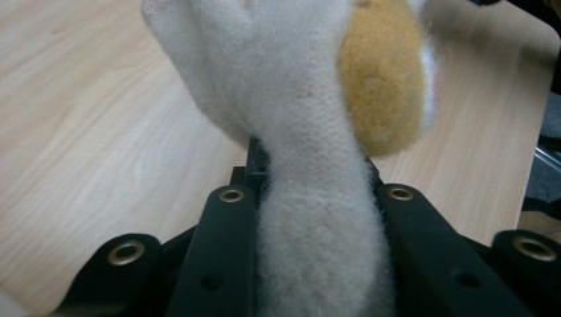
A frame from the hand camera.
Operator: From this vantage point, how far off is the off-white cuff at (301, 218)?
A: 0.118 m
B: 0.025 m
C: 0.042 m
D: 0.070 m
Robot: D
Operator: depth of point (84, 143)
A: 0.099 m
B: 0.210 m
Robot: B
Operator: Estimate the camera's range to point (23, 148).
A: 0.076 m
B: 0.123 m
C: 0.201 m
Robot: C
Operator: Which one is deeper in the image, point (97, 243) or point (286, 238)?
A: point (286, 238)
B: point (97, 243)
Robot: B
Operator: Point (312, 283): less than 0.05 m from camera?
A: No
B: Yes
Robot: A
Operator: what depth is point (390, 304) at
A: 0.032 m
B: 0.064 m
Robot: B
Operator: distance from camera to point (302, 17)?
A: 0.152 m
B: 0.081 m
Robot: B
